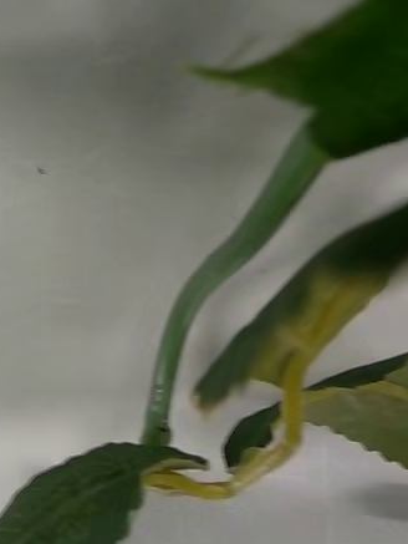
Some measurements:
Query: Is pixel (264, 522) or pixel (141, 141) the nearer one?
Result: pixel (141, 141)
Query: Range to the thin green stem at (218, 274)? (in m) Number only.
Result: 0.090
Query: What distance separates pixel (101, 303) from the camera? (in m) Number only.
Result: 0.096
